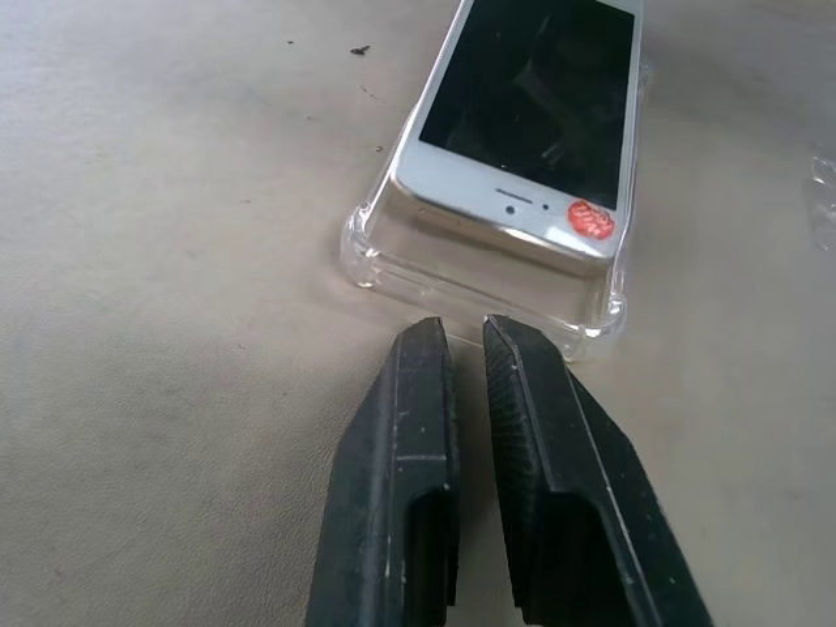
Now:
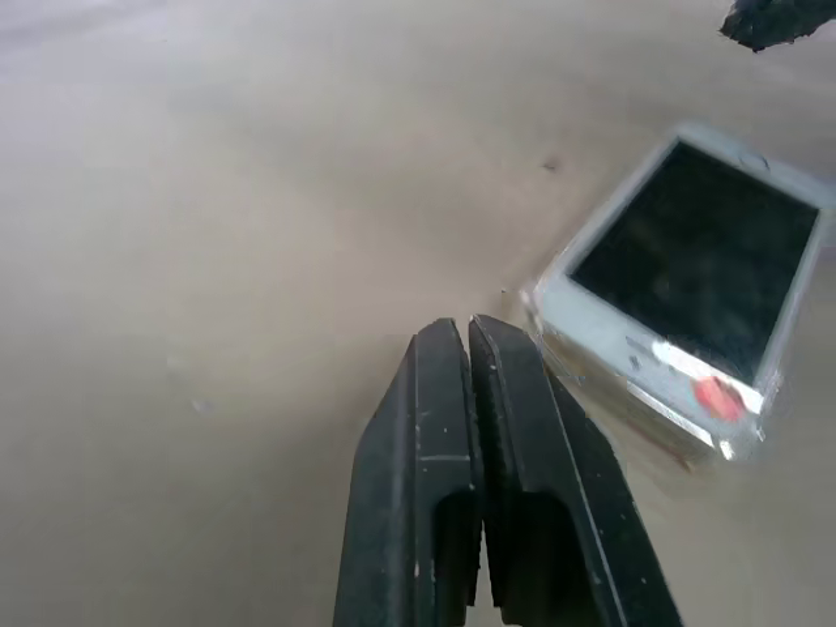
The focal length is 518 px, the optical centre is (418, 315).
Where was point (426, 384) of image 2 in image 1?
on the gripper
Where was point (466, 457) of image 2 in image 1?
on the gripper
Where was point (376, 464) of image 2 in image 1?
on the gripper
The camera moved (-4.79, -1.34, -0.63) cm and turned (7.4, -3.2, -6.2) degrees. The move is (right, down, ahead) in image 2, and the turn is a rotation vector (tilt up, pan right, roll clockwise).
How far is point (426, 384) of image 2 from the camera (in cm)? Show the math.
In image 1: it moves with the camera, so can't triangulate
Depth ≈ 7.0 cm
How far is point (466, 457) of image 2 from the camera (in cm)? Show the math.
In image 1: it moves with the camera, so can't triangulate
Depth ≈ 6.0 cm
